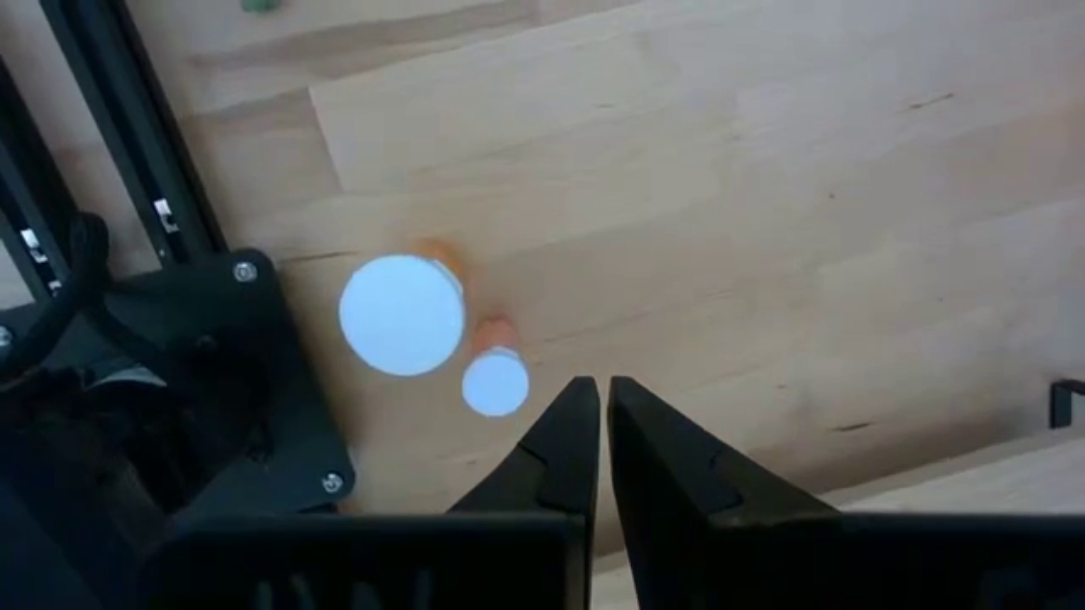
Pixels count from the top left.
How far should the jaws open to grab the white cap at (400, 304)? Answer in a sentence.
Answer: A grasp on the white cap at (400, 304) requires a jaw opening of about 46 millimeters.
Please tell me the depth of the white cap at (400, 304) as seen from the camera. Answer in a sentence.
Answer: From where the picture was taken, the white cap at (400, 304) is about 200 millimeters away.
